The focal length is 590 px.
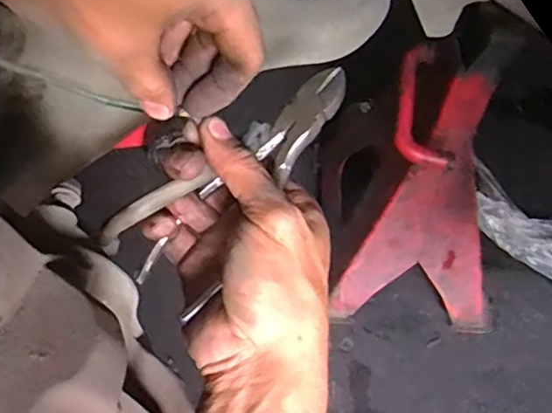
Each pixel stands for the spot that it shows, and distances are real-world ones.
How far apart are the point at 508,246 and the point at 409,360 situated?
0.20 metres

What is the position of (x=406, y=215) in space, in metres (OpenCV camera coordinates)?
(0.129, 0.009, 0.583)

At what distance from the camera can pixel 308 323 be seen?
26.0cm

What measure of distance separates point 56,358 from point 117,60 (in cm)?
11.7

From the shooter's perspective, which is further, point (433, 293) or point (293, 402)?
point (433, 293)

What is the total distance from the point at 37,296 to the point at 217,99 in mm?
132

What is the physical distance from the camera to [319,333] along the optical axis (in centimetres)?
26.5

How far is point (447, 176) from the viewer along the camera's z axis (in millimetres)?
552

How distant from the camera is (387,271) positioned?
63.5cm

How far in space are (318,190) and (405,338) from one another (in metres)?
0.21

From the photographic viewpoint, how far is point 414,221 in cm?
58.6

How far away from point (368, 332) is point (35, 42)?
1.512 ft

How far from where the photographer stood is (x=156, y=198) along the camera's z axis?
0.30 metres

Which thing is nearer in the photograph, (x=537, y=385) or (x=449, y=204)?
(x=449, y=204)

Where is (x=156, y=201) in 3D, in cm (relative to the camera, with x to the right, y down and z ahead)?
(-6.1, -0.3, 29.9)

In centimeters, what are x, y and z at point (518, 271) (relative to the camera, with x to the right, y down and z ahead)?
(29.5, 7.9, 71.9)

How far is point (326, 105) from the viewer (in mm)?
317

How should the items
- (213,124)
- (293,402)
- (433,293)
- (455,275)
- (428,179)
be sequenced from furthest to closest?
(433,293)
(455,275)
(428,179)
(213,124)
(293,402)

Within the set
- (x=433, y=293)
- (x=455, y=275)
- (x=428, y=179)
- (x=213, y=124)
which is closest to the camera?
(x=213, y=124)

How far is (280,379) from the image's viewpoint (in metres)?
0.26

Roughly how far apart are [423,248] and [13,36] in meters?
0.43

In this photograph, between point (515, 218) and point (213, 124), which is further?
point (515, 218)

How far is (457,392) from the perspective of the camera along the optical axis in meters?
0.63
